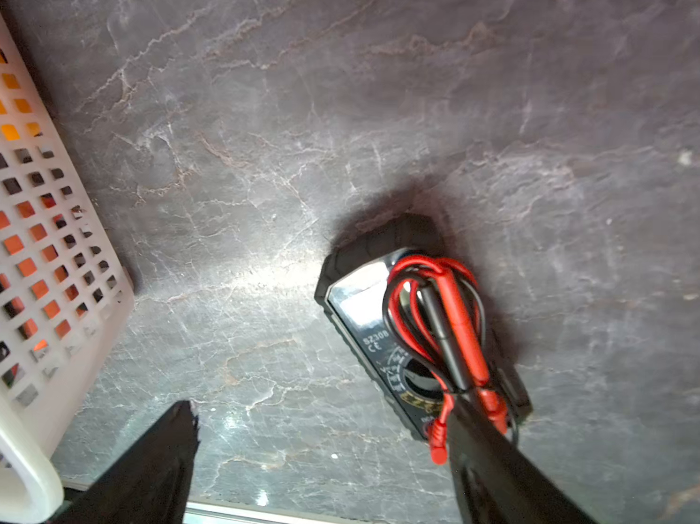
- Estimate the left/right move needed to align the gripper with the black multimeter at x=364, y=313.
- 2.1 centimeters right
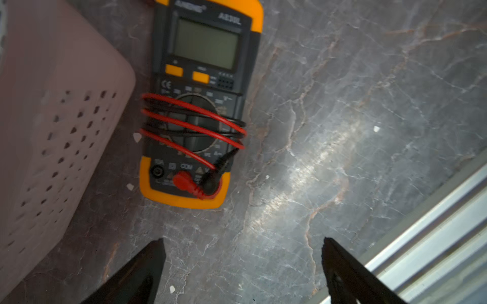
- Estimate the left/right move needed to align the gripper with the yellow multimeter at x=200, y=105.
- 2.7 centimeters left
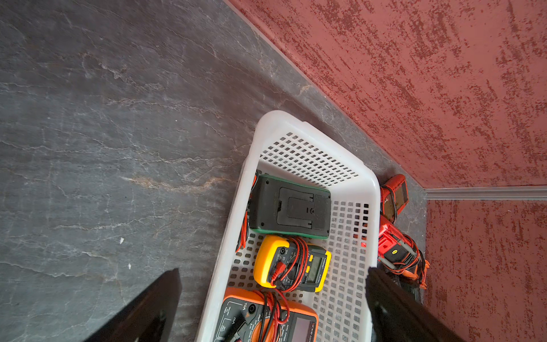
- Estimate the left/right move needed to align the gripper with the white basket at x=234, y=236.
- 3.5 centimeters left
